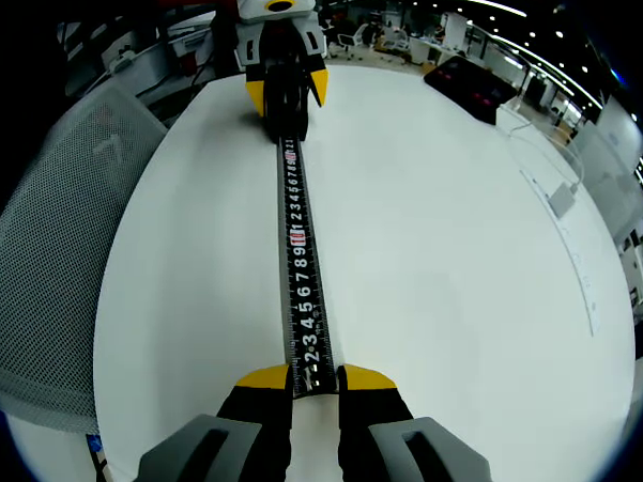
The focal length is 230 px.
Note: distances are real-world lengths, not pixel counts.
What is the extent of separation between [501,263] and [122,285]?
33.4cm

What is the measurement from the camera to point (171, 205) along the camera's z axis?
0.189 meters

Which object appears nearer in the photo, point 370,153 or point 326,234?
point 326,234

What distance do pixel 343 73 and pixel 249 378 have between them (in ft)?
1.909

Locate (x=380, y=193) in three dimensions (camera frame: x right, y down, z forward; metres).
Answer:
(0.053, -0.042, 0.196)

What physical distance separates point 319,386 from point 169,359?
4.07 inches

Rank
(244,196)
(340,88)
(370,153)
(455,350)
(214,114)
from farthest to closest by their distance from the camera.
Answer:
(340,88), (214,114), (370,153), (244,196), (455,350)

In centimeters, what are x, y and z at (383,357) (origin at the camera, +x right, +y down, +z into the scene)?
(3.8, 7.0, 12.0)

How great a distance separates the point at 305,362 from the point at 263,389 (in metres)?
0.039

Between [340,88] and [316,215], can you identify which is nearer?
[316,215]

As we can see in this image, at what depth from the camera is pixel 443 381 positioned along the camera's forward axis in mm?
109

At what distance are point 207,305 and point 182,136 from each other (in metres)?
0.282

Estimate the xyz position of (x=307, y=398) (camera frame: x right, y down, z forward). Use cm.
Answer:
(-0.7, 8.9, 10.6)

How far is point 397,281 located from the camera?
0.491 ft

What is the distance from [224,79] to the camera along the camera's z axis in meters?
0.447

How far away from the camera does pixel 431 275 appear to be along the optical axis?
6.00 inches

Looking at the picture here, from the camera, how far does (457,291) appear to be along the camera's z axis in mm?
144

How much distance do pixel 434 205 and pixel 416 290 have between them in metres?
0.090

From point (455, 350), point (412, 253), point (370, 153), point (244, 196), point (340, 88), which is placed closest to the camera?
point (455, 350)

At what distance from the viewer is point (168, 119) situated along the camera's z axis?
40.94 inches

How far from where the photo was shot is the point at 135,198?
0.199m

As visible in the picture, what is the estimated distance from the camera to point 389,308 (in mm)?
139

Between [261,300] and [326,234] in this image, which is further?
[326,234]
